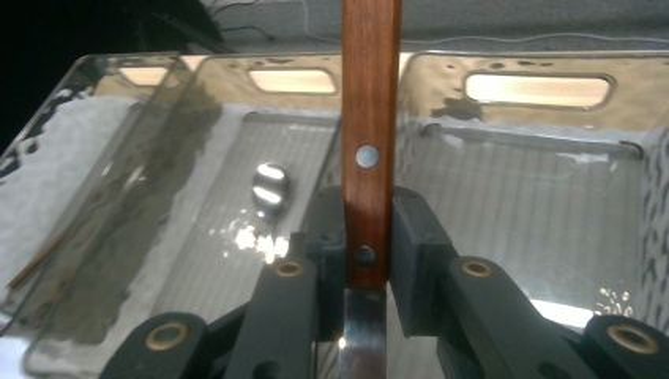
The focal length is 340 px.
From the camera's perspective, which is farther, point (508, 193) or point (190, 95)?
point (190, 95)

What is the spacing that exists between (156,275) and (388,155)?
279mm

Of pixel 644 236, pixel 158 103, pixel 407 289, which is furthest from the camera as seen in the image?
pixel 158 103

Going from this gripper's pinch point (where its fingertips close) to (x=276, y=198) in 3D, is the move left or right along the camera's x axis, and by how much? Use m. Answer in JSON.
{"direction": "left", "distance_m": 0.056}

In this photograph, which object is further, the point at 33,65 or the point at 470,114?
the point at 33,65

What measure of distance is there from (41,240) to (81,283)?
0.182 meters

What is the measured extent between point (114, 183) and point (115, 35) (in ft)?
1.490

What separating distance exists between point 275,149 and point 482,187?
0.187 meters

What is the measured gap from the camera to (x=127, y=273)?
273mm

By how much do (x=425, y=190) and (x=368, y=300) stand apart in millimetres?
191

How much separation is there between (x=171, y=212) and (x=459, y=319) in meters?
0.292

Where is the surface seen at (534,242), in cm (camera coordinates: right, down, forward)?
(13.3, 3.5, 22.7)

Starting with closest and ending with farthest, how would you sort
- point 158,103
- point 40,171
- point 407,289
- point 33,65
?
1. point 407,289
2. point 158,103
3. point 40,171
4. point 33,65

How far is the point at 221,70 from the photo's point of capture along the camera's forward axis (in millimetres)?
310

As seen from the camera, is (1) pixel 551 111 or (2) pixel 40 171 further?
(2) pixel 40 171

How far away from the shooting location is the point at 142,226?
284 mm

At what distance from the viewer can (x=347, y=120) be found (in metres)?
0.080

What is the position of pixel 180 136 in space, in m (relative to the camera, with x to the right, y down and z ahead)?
(-0.137, -0.047, 0.306)

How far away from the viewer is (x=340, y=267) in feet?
0.235

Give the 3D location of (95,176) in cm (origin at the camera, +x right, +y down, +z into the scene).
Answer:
(-27.7, -1.5, 39.5)

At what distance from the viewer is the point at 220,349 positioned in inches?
2.42

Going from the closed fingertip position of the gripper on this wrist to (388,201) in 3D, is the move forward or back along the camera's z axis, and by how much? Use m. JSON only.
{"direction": "back", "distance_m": 0.028}

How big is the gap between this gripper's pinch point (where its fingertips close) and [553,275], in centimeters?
17.2

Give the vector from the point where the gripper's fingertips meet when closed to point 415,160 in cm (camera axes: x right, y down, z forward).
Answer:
(5.7, -3.0, 16.5)

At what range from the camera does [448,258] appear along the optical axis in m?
0.071

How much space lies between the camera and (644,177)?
0.724 ft

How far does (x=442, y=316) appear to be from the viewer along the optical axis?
0.073m
